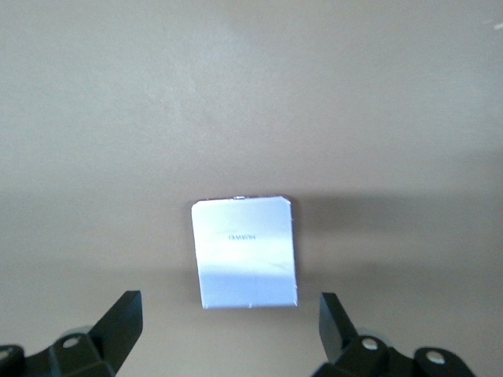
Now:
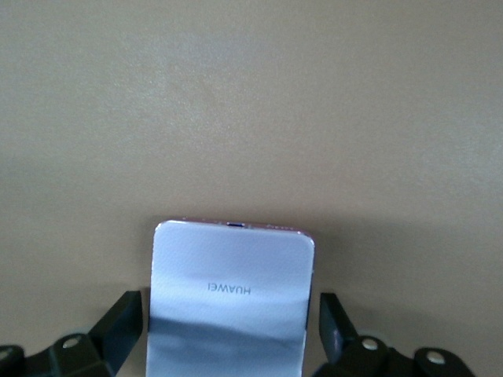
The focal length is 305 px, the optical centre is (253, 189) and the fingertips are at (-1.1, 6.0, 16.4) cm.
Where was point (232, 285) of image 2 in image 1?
[243, 235]
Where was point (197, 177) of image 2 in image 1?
[212, 172]
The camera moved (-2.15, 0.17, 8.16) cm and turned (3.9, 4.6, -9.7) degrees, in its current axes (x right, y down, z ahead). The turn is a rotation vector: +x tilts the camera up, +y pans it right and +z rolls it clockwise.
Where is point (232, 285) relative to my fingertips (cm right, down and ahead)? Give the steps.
In image 1: (243, 235)
Lens distortion: small
Without the rotation = (243, 235) rotated by (-3.9, -4.6, 9.7) degrees = (209, 252)
Disparity in y = 252 − 285 = -33 px
Pixels from centre = 252 − 189 = 63 px
Depth = (focal length × move down − pixels from centre × move ahead) / disparity = (305 × 0.17 − 63 × 8.16) / (-33) = (51.85 − 514.08) / (-33) = -462.23 / (-33) = 14.0 cm
Right of the camera = (x − centre x) × depth / focal length = (232 − 253) × 14.0 / 305 = -1.0 cm
Down from the camera = (y − centre y) × depth / focal length = (285 − 189) × 14.0 / 305 = 4.4 cm
Offset = (right, down, depth) − fingertips = (-1.0, 4.4, 14.0) − (-1.1, 6.0, 16.4) = (0.1, -1.6, -2.4) cm
Between the fingers? no
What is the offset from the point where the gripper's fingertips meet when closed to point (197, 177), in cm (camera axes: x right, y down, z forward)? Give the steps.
In image 1: (212, 172)
Lens distortion: small
Without the rotation = (212, 172) rotated by (-3.9, -4.6, 9.7) degrees = (189, 184)
Disparity in x = 189 − 197 = -8 px, too small to triangulate
Depth by eye ≈ 15.3 cm
Right of the camera = (x − centre x) × depth / focal length = (197 − 253) × 15.3 / 305 = -2.8 cm
Down from the camera = (y − centre y) × depth / focal length = (177 − 189) × 15.3 / 305 = -0.6 cm
Offset = (right, down, depth) − fingertips = (-2.8, -0.6, 15.3) − (-1.1, 6.0, 16.4) = (-1.7, -6.6, -1.1) cm
Between the fingers? no
